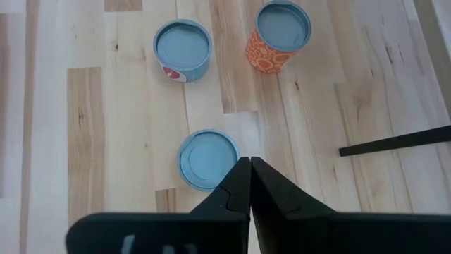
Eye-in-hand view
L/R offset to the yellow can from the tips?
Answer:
3 centimeters left.
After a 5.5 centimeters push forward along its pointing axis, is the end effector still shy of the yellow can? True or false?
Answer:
true
